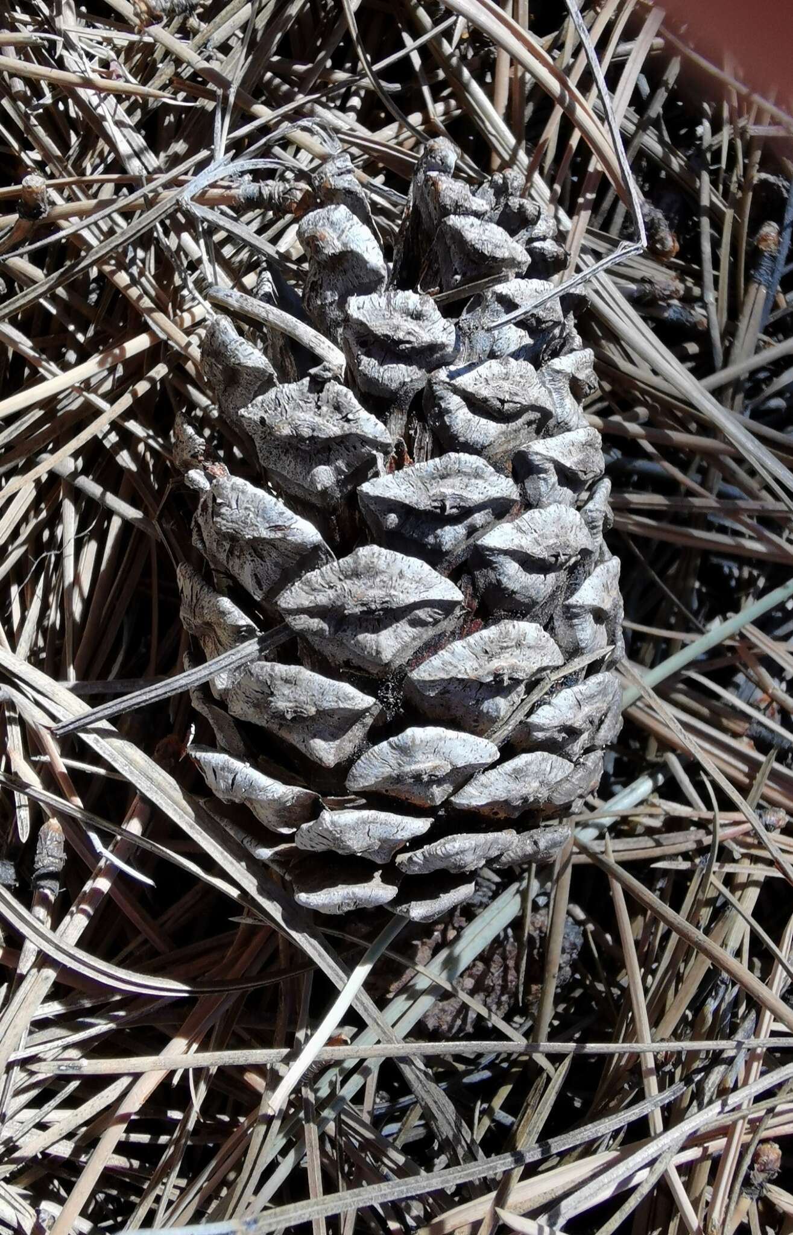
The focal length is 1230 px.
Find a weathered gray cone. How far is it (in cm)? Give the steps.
Pixel: (409, 558)
Endpoints: (397, 910), (427, 145)
Size in pixels = sqrt((427 - 397)^2 + (910 - 145)^2) = 766 px
True size: about 7.8 cm
Distance from the camera = focal length * true size / size in pixels = 1230 * 7.8 / 766 = 12.5 cm
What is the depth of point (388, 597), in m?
0.119
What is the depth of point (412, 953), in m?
0.156
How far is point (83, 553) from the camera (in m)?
0.162
